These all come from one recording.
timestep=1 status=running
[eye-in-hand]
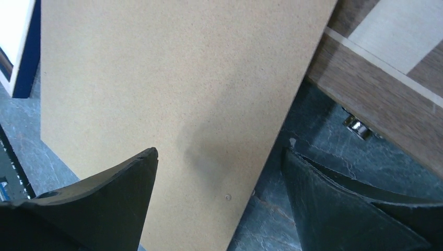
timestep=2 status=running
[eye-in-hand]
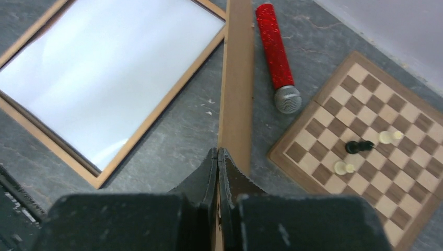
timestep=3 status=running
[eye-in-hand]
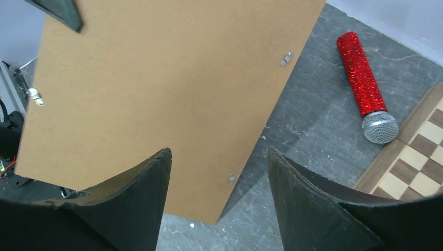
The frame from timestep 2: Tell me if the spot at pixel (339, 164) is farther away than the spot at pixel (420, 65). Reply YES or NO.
NO
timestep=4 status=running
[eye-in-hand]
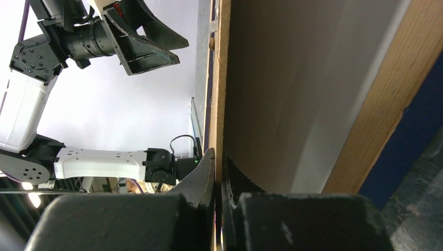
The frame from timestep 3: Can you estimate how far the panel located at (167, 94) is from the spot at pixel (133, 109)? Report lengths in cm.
approx 4.9 cm
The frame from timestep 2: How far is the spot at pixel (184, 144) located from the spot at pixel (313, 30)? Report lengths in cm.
Roughly 37.1 cm in a straight line.
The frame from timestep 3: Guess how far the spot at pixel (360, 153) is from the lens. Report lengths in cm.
39.2 cm from the camera.
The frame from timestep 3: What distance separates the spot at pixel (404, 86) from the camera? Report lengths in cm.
The camera is 42.7 cm from the spot at pixel (404, 86).
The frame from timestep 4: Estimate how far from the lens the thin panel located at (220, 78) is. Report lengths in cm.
Depth: 9.7 cm.
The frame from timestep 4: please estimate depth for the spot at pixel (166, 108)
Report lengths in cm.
85.1 cm or so.
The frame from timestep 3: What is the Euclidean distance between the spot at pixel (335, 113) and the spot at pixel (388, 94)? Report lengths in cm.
Estimated: 10.9 cm.
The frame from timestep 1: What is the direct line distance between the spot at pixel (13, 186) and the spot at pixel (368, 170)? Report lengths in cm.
roughly 50.1 cm
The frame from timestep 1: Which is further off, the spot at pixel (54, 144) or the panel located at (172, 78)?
Probably the spot at pixel (54, 144).
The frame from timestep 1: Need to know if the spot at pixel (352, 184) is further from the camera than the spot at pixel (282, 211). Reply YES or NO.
NO
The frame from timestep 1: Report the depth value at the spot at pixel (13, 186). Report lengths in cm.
It's roughly 37.3 cm from the lens.
